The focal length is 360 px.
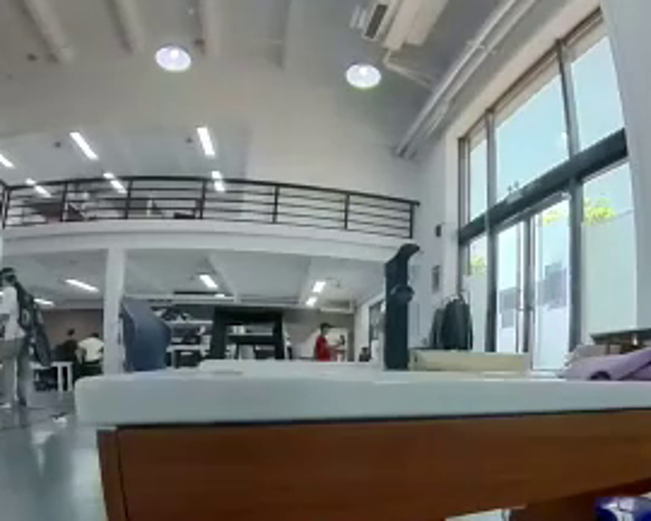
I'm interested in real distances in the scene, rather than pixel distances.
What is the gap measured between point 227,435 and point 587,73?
15.814ft

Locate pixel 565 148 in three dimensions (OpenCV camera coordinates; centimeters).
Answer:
(251.4, -141.5, 364.4)

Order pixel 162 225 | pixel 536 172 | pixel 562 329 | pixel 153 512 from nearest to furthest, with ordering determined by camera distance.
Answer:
pixel 153 512 < pixel 562 329 < pixel 536 172 < pixel 162 225

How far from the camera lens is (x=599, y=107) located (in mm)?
3205

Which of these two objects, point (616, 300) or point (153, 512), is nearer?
point (153, 512)

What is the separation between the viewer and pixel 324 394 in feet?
0.650

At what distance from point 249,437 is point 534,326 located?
4328 millimetres

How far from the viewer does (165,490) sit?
170mm

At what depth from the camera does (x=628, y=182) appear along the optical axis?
276.2 cm

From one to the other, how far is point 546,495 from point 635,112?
347.6 cm

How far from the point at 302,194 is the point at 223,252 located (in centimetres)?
169.9

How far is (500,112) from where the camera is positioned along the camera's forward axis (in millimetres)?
5084

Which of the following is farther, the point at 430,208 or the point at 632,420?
the point at 430,208

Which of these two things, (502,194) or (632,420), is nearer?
(632,420)

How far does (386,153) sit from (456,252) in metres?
2.611

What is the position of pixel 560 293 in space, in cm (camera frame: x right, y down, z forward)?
(245.4, 20.8, 340.5)

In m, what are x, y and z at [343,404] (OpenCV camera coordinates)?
(0.008, 0.080, 0.198)

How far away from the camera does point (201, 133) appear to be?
304.36 inches

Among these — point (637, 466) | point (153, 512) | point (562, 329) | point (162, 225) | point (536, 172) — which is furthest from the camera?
point (162, 225)

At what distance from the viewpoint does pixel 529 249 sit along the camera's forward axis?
4021 mm

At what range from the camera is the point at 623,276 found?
2653 millimetres

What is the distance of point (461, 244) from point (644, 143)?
3.468 meters

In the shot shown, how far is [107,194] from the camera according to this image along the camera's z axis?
6.866 m
